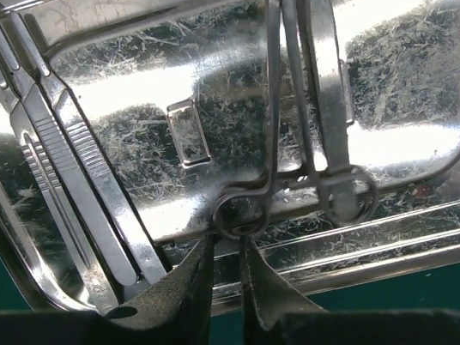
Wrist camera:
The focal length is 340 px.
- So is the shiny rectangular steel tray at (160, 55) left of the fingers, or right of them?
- left
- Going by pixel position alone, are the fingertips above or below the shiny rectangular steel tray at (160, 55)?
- below
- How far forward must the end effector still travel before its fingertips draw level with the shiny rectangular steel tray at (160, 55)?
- 0.040 m
